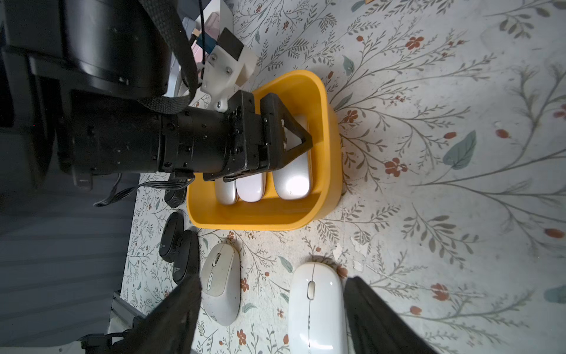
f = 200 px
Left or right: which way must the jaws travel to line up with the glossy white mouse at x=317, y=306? right
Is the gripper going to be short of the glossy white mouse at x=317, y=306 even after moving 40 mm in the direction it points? yes
